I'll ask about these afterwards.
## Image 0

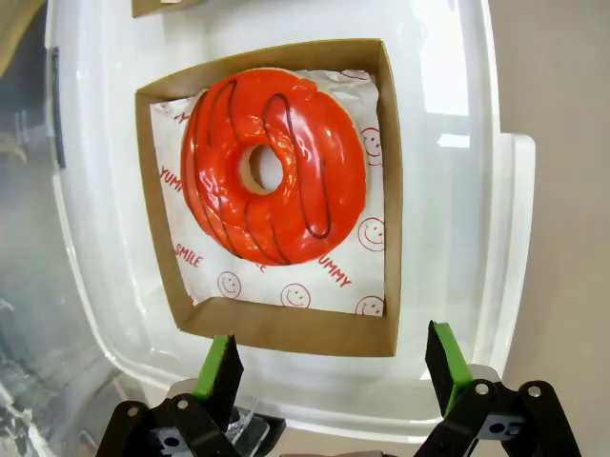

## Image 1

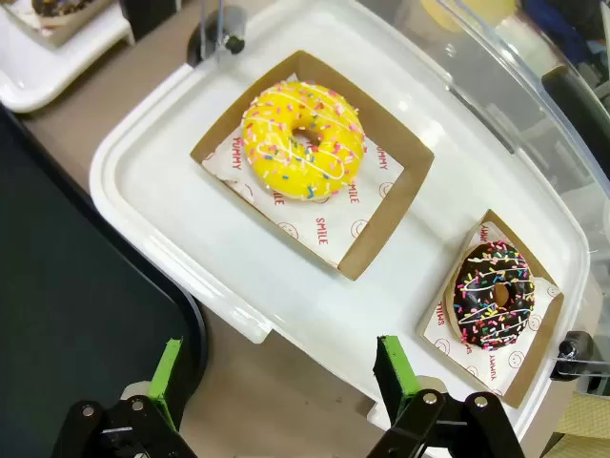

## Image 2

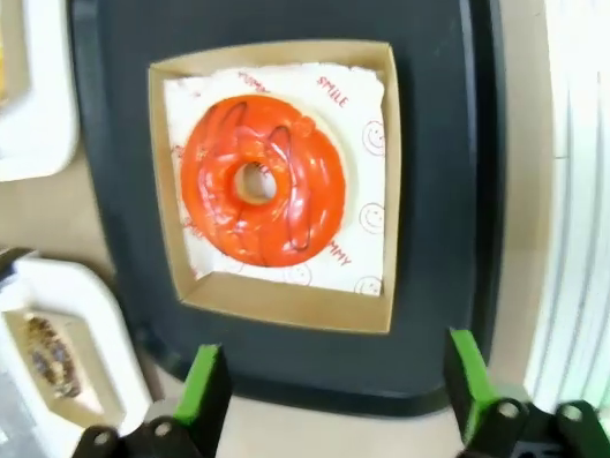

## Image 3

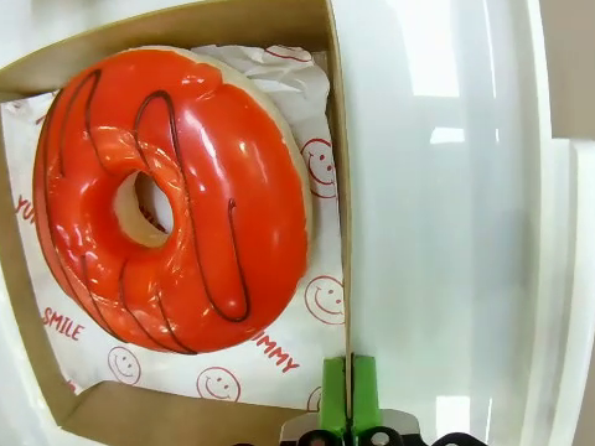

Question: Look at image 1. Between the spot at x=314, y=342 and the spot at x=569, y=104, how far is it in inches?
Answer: 8.6 inches

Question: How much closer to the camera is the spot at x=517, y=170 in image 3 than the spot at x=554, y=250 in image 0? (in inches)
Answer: 1.1 inches

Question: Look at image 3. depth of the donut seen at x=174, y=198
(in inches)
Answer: 4.4 inches

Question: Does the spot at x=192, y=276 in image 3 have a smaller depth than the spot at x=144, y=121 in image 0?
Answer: yes

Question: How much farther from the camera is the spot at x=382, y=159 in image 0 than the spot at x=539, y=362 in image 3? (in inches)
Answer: 1.7 inches

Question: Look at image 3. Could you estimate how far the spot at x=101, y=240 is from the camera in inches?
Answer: 4.8 inches

